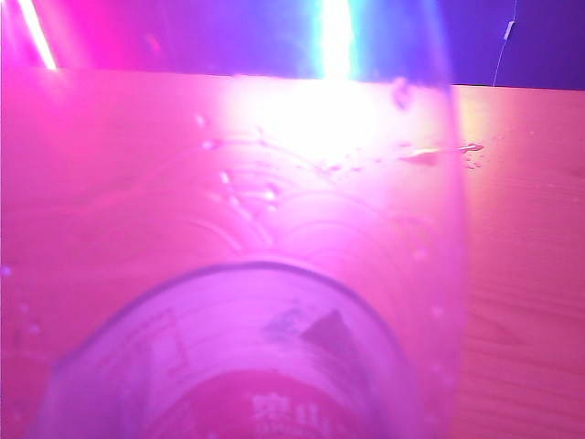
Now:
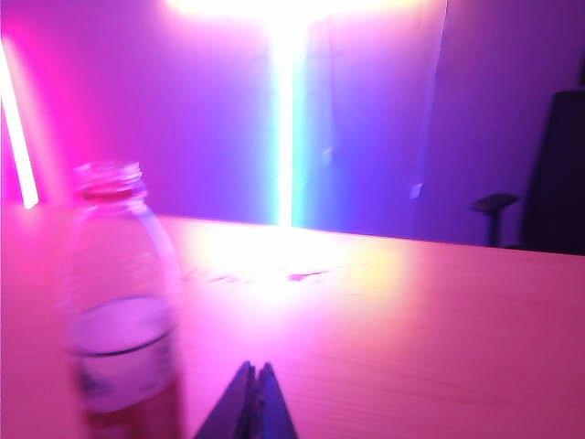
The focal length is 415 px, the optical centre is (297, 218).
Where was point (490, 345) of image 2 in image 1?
out of view
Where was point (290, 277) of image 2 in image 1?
[419, 158]
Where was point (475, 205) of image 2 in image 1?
out of view
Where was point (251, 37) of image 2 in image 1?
out of view
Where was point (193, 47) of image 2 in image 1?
out of view
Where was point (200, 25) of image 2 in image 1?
out of view
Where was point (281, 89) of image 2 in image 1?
out of view
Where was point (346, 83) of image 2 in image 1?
out of view
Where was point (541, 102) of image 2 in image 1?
out of view
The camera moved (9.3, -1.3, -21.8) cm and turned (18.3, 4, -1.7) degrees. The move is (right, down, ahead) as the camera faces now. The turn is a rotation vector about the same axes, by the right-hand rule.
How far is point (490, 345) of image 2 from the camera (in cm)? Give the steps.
In image 1: out of view, so can't triangulate
Estimated depth ≈ 44.2 cm
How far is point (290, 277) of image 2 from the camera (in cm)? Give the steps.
In image 1: (419, 158)
Lens distortion: small
Without the rotation = (419, 158) rotated by (-18.3, -4, 1.7) degrees = (388, 295)
Disparity in x = 388 − 290 = 98 px
Pixels from centre = 388 − 297 = 91 px
Depth = (focal length × move right − pixels from centre × move ahead) / disparity = (415 × 9.3 − 91 × (-21.8)) / 98 = (3859.5 − (-1983.8)) / 98 = 5843.3 / 98 = 59.6 cm
